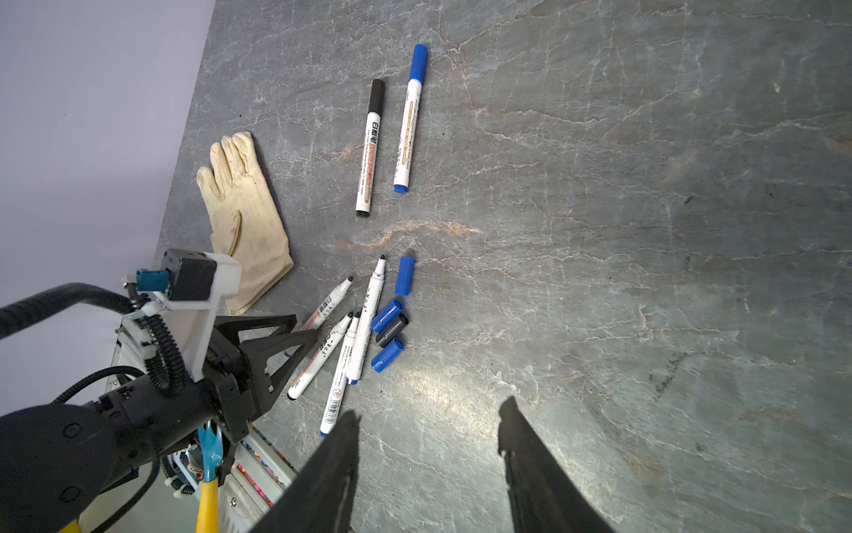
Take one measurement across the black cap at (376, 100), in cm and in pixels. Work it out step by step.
Actual span ≈ 3.3 cm
Edge pixels: (375, 112), (379, 79)
Span in pixels = √((379 − 375)² + (112 − 79)²) = 33 px
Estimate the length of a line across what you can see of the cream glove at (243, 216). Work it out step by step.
Actual span ≈ 23.4 cm
Edge pixels: (225, 136), (262, 294)
Span in pixels = √((262 − 225)² + (294 − 136)²) = 162 px
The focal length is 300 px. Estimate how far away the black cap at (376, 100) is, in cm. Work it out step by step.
Distance = focal length × actual span ÷ span in pixels = 300 × 3.3 ÷ 33 = 30.0 cm
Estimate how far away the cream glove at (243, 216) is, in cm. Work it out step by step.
Distance = focal length × actual span ÷ span in pixels = 300 × 23.4 ÷ 162 = 43.3 cm
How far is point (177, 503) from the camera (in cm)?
43.6
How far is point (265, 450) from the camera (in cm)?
36.5
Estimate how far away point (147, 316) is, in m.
0.206
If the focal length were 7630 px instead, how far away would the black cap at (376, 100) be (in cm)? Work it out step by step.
Distance = focal length × actual span ÷ span in pixels = 7630 × 3.3 ÷ 33 = 763.0 cm
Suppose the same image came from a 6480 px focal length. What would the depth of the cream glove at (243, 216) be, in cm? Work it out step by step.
Distance = focal length × actual span ÷ span in pixels = 6480 × 23.4 ÷ 162 = 936.0 cm
